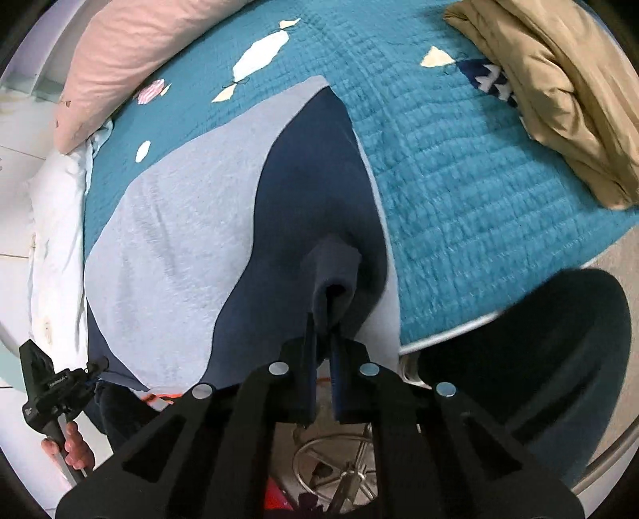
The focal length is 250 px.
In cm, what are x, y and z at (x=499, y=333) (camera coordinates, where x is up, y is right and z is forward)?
(-4.9, 12.4, 13.0)

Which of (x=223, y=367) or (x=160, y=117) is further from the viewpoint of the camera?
(x=160, y=117)

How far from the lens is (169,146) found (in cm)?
25.6

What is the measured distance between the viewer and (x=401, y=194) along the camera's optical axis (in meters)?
0.16

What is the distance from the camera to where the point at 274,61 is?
0.21 metres

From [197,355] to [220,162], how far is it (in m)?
0.20

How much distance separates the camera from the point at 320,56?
0.19 meters

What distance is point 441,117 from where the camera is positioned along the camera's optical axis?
0.15m

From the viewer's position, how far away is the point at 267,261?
192 millimetres

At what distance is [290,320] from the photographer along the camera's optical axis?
183 millimetres

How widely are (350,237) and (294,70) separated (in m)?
0.19

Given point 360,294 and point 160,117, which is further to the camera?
point 160,117

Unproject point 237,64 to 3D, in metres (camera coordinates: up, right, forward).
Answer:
(0.256, -0.105, 0.231)

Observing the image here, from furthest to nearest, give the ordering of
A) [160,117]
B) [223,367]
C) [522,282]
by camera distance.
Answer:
1. [160,117]
2. [223,367]
3. [522,282]

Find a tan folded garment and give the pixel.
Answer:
(566, 100)

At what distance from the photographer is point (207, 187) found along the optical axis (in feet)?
0.72

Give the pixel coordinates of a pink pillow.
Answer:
(132,52)

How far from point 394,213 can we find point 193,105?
29.6 cm

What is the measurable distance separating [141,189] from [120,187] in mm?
97

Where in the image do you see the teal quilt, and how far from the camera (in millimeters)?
(459,179), 146 millimeters
